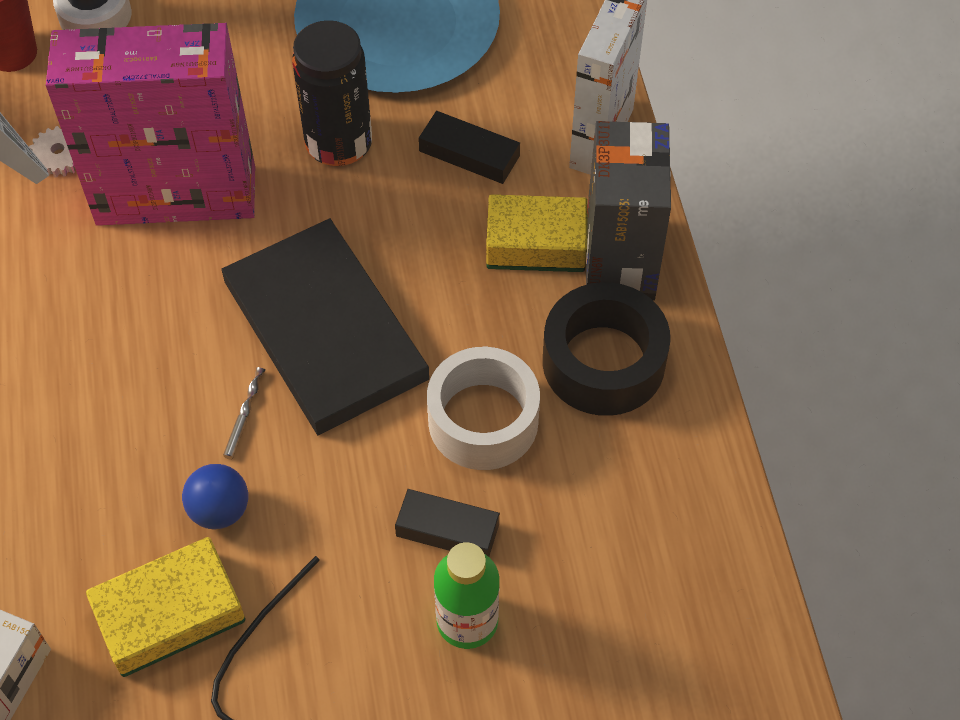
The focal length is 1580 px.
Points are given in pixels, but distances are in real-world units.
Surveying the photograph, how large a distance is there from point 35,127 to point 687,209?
117.9 centimetres

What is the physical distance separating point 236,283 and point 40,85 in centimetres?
35.0

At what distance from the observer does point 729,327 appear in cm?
238.0

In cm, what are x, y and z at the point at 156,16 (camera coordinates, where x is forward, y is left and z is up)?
(168.8, 34.6, 36.8)

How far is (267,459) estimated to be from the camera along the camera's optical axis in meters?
1.42

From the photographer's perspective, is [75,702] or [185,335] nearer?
[75,702]

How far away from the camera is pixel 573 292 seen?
4.757 ft

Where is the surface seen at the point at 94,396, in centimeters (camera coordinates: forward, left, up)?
(144.9, 35.4, -3.4)

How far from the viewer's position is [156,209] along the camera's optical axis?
5.019ft

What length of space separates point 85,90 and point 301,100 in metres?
0.22

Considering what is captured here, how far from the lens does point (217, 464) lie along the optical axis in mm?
1362

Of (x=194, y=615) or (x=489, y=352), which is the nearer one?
(x=194, y=615)

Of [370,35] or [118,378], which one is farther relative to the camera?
[370,35]

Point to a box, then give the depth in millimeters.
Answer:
(628, 204), 1374 millimeters

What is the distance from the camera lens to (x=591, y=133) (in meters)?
1.52

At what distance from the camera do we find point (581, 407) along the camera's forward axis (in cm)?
143.5

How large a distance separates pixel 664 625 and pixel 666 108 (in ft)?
4.67

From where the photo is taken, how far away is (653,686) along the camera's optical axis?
1.31 m
